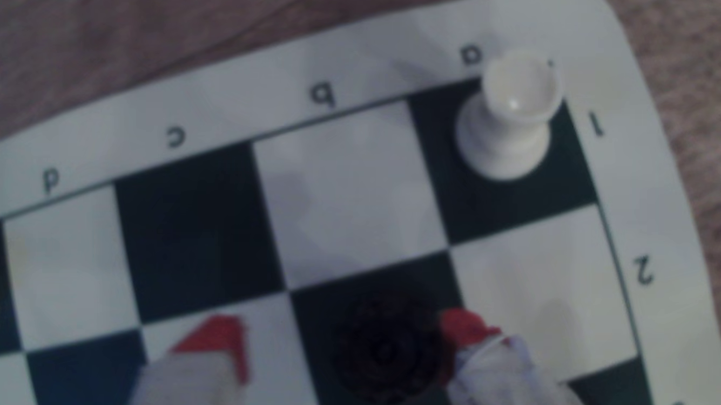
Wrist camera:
**Question:** How far does the spot at (416, 269) lie from the point of view of this shot, in cm?
**Answer:** 14.9 centimetres.

**Question:** How far back from the lens is the spot at (162, 256), in cm?
**Answer:** 15.3 centimetres.

**Question:** In this picture, how far from the camera is the spot at (116, 29), in cm?
**Answer:** 16.8 centimetres.

**Question:** For the log: distance between the spot at (116, 29) and the spot at (439, 273), in cm?
**Answer:** 10.8 centimetres.

**Question:** Can you tell if the spot at (46, 207) is more than 10 centimetres away from the camera?
**Answer:** Yes.

**Question:** Is the spot at (439, 273) more distant from the camera than 30 centimetres?
**Answer:** No.

**Question:** Please report the distance between the lens and the spot at (446, 233). (Unit: cm)
**Answer:** 15.1 centimetres.

**Question:** From the camera, how far is the spot at (255, 269), in cm?
**Answer:** 15.1 centimetres.

